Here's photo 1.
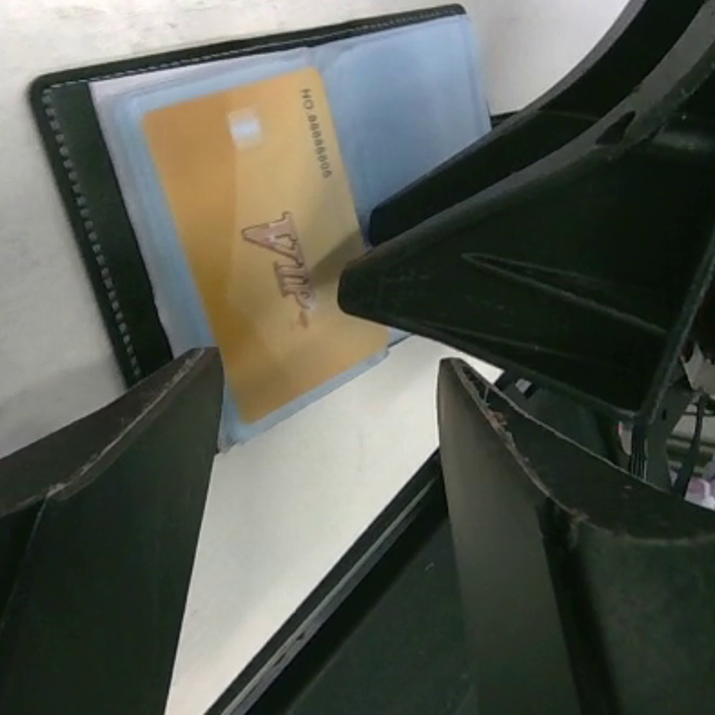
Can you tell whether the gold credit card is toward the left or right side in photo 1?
left

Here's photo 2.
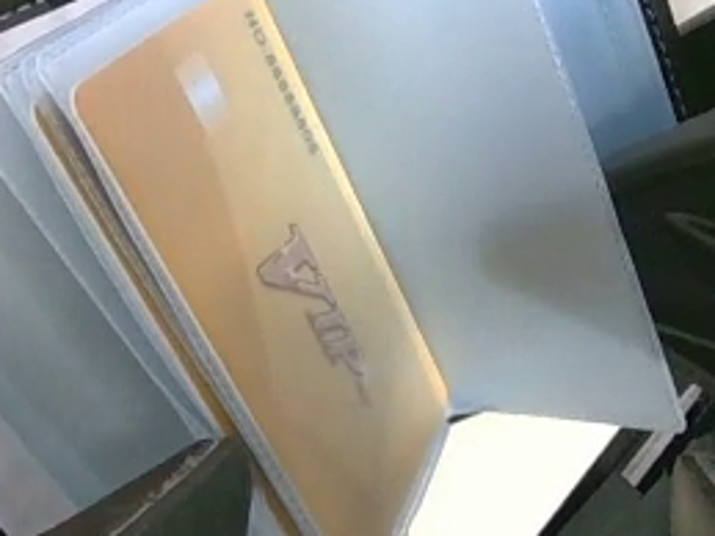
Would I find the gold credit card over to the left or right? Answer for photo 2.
left

